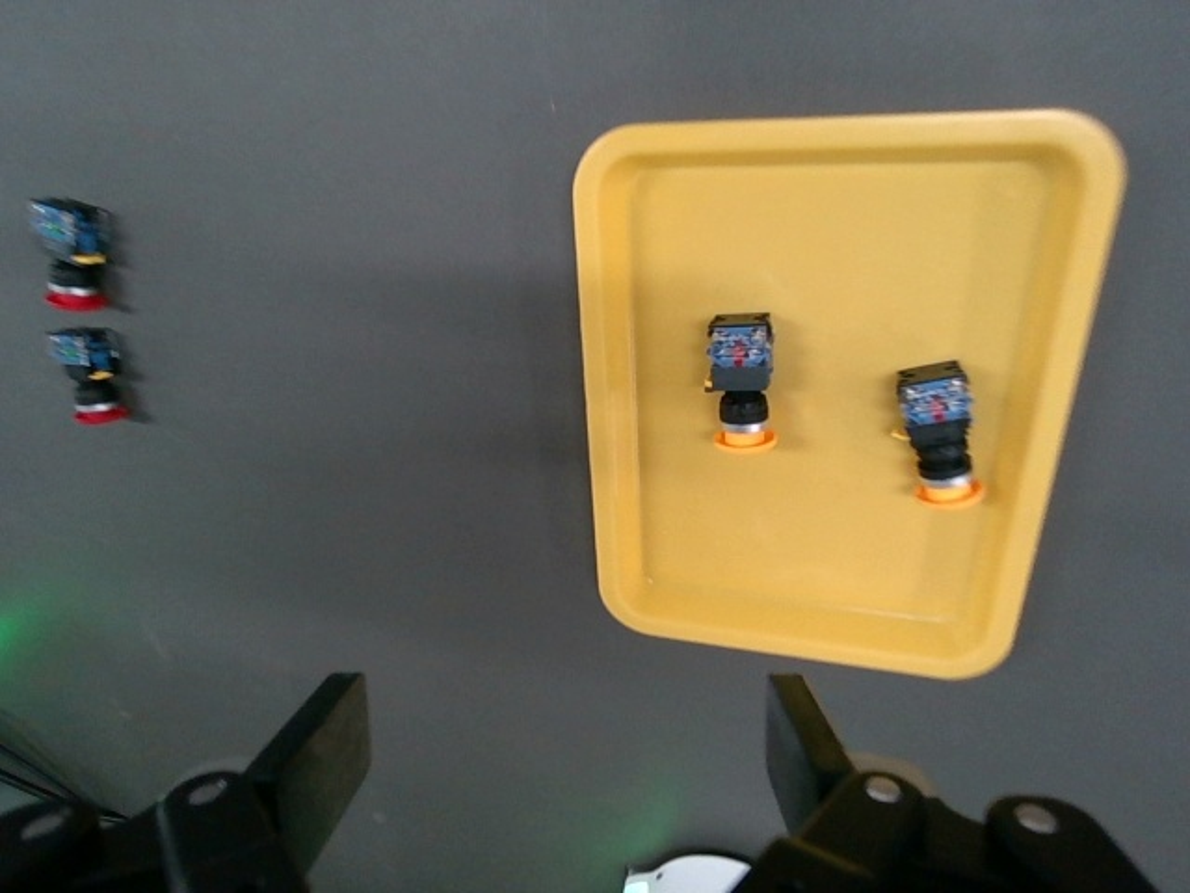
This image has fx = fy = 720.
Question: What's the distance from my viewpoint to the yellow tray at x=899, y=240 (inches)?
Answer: The depth is 15.2 in.

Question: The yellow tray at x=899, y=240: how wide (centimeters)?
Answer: roughly 26.5 cm

